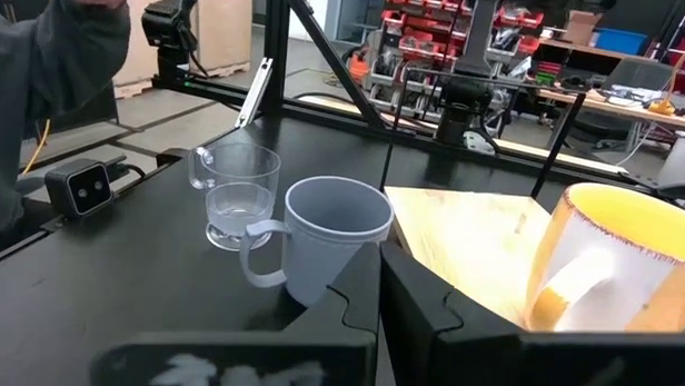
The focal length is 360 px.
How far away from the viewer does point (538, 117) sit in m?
3.52

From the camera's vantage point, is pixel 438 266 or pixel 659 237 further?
pixel 438 266

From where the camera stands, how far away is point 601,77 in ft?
10.57

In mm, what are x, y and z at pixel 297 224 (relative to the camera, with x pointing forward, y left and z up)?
(259, 32, -22)

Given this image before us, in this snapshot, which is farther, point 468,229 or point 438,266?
point 468,229

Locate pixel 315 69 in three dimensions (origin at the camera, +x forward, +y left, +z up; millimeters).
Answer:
(3608, 273, 1249)

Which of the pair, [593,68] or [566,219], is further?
[593,68]

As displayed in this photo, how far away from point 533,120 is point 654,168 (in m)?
1.10

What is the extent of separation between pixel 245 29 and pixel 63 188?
360.4 centimetres

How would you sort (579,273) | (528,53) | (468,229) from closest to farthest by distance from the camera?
(579,273) < (468,229) < (528,53)

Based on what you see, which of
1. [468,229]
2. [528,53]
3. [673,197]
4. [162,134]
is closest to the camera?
[468,229]

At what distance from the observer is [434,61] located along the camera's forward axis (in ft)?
6.80

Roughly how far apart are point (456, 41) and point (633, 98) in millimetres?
1133

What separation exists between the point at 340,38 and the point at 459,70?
13.953 ft

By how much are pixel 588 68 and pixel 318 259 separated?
13.339ft

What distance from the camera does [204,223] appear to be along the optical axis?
1.258 feet

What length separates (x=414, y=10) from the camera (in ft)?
6.58

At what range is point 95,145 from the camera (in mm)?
2236

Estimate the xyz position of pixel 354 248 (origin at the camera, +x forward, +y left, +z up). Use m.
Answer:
(0.260, -0.009, -0.040)

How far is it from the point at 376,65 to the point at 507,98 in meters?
0.88

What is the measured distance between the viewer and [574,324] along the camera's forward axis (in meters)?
0.21

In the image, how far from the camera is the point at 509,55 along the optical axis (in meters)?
2.07

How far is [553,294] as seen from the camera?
18.9 centimetres
